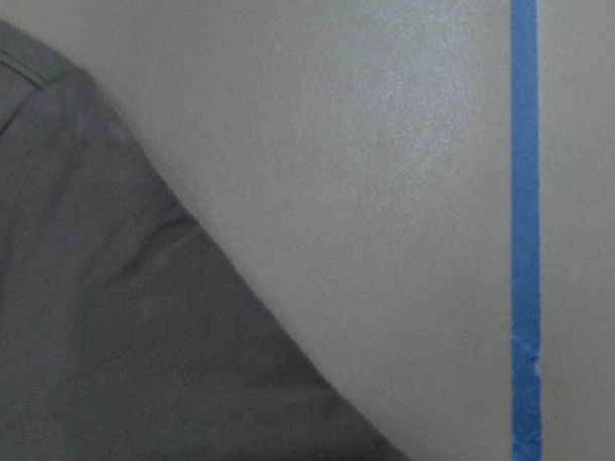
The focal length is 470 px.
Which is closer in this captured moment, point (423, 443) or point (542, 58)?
point (423, 443)

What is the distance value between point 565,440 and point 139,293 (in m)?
0.15

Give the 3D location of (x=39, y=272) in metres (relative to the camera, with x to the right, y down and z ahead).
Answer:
(-0.095, 0.015, 0.166)

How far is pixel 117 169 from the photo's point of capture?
173 millimetres

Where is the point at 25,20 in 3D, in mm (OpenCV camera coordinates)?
(-112, -83, 185)

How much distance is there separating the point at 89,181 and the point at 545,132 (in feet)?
0.55

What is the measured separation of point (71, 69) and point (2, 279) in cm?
8.2

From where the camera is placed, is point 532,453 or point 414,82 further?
point 414,82

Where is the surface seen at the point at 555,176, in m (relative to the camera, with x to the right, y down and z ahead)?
(0.090, -0.019, 0.170)

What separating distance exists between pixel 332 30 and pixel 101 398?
0.519 feet

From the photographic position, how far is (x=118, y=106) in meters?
0.18

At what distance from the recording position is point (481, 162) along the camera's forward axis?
17.1 centimetres

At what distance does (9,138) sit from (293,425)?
0.481 feet

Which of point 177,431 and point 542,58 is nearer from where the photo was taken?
point 177,431

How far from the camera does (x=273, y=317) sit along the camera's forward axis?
16.3 cm

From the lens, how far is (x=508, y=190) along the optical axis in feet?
0.56

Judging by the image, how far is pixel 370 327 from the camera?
0.530 ft

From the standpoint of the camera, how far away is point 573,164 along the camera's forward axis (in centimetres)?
17.0

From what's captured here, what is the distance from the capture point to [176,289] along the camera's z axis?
0.540ft

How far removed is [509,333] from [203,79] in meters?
0.14

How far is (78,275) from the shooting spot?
16.6 cm
